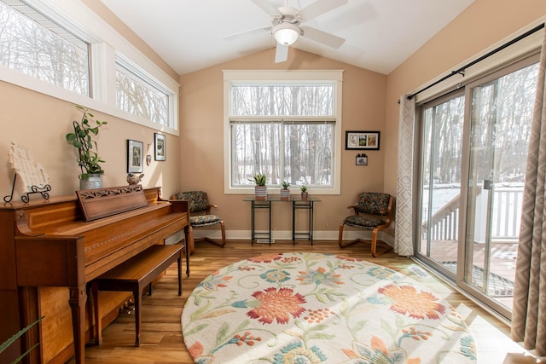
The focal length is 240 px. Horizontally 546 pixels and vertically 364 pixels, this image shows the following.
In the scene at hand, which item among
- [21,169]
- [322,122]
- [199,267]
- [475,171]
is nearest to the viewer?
[21,169]

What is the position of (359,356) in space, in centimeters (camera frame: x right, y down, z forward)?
(58, 117, 163)

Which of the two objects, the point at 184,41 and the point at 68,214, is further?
the point at 184,41

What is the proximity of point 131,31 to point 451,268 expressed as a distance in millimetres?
4657

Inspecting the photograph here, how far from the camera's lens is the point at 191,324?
197cm

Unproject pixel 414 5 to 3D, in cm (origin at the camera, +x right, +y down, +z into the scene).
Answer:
(148, -185, 256)

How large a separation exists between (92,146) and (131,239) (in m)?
1.07

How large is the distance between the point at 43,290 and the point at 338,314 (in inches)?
82.1

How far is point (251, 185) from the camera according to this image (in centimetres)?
441

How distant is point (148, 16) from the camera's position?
105 inches

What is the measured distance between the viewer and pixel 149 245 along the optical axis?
2.00 metres

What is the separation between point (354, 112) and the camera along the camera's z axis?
167 inches

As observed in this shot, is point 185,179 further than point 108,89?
Yes

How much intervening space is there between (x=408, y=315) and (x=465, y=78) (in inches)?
93.2

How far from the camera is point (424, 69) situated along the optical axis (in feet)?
10.3

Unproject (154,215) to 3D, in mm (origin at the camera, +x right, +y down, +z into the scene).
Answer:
(-1212, 341, 2502)

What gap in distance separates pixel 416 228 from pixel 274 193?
2.26 m

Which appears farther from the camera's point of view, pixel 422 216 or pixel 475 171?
pixel 422 216

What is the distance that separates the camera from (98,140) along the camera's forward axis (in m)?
2.34

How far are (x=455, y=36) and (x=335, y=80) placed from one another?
1828mm

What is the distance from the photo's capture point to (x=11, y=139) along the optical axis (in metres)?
1.57

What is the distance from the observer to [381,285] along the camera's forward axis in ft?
8.61

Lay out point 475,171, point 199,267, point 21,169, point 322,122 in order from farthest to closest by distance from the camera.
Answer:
point 322,122
point 199,267
point 475,171
point 21,169
